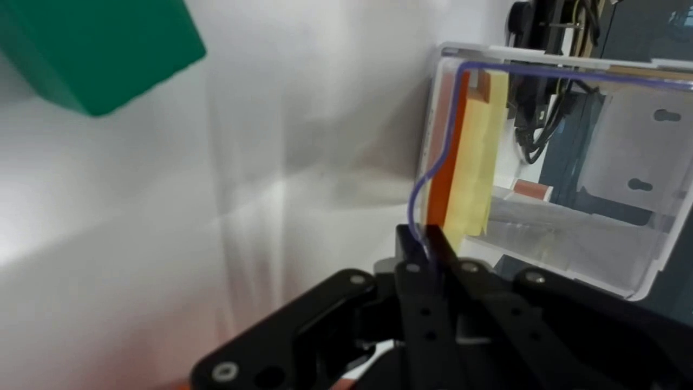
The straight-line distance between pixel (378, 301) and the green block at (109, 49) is 9.2 cm.
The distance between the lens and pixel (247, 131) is 14.6 cm.
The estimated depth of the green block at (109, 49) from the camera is 7.7 cm.
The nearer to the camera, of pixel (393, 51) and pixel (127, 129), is pixel (127, 129).
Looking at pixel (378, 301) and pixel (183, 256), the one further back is pixel (183, 256).
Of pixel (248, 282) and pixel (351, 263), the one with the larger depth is pixel (351, 263).
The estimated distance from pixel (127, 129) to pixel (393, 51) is 13.8 cm.
